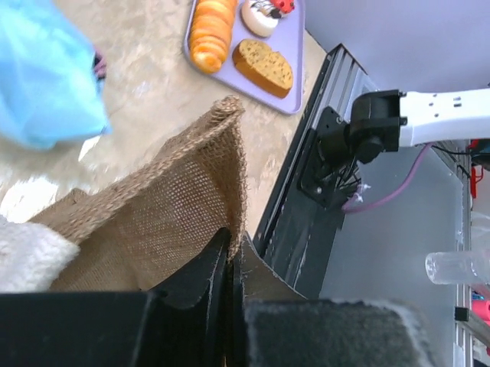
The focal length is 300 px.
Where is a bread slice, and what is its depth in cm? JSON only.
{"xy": [264, 66], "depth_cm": 47.2}
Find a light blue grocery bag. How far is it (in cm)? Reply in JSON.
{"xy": [51, 103], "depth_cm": 22.3}
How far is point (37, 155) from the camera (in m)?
0.29
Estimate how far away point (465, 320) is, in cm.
64.0
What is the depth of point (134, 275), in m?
0.19
